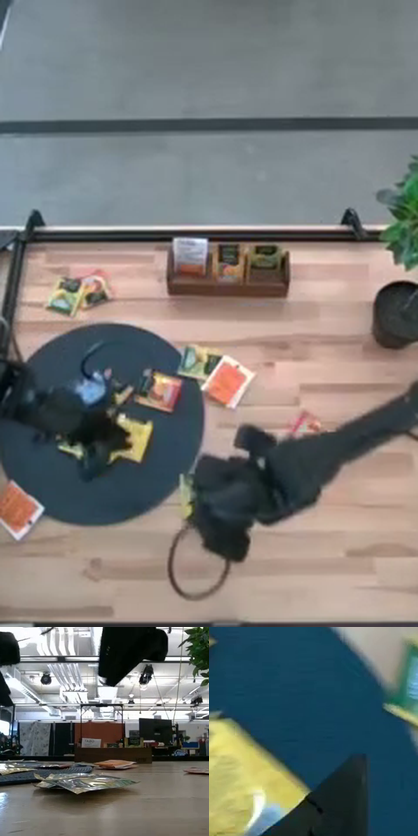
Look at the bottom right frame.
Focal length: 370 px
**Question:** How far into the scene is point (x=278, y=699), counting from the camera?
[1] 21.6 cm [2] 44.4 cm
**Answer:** 1

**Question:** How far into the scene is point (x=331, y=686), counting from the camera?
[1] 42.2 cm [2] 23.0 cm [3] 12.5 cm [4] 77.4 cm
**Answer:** 2

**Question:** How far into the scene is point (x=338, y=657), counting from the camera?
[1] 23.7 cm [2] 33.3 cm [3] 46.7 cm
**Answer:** 1

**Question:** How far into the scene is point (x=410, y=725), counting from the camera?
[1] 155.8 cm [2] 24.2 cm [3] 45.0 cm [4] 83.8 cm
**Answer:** 2

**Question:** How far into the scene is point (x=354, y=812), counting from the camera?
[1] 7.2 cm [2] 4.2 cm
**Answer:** 1

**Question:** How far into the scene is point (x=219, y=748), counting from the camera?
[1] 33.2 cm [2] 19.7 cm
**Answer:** 2

